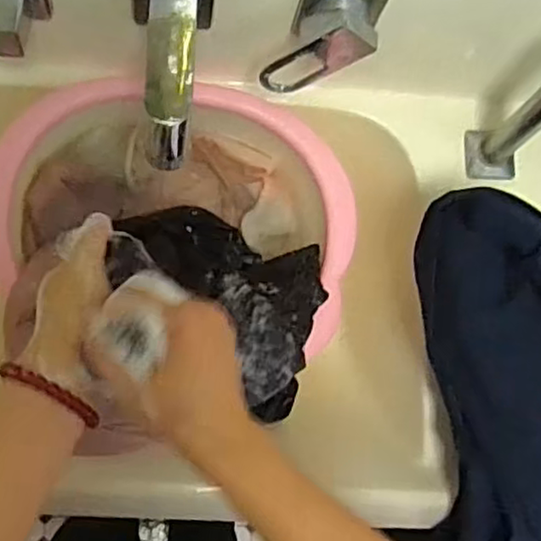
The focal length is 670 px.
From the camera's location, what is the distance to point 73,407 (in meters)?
0.364

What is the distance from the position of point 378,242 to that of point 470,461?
0.212 metres

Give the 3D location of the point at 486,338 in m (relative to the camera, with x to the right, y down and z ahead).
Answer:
(0.158, 0.052, 0.515)

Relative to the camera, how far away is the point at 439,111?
60.9 centimetres

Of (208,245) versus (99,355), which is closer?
(99,355)

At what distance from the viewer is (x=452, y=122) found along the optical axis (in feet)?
2.015

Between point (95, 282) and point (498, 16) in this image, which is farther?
point (498, 16)

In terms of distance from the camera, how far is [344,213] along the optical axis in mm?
585

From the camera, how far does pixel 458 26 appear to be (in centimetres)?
62.8

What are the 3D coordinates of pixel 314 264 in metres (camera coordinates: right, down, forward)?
(0.033, -0.003, 0.550)

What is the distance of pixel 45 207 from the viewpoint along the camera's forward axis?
57.7cm

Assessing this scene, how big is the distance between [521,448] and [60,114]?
44.9 centimetres

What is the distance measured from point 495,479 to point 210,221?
30.5 centimetres

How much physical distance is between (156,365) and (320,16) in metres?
0.278

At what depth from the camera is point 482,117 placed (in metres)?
0.626

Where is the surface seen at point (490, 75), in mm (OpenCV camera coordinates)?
(193, -174, 629)

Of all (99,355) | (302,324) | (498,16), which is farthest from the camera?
(498,16)

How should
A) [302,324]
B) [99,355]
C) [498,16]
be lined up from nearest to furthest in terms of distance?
1. [99,355]
2. [302,324]
3. [498,16]

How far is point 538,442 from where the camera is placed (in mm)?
515

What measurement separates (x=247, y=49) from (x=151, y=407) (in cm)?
34.1

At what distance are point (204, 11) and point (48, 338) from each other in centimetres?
25.9

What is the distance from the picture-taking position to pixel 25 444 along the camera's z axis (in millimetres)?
345
